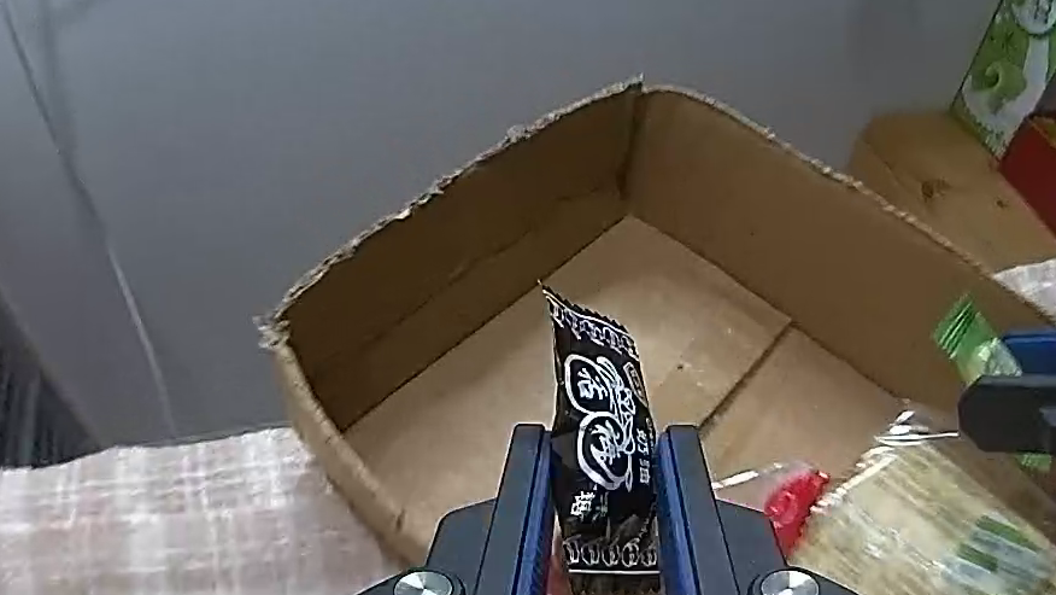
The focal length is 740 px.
<question>Actual length of the date packet near (603, 491), please. Give it in centimetres. Just the number.</question>
<answer>4.7</answer>
<question>the date packet near (603, 491) or the cardboard box near (776, 301) nearer to camera</question>
<answer>date packet</answer>
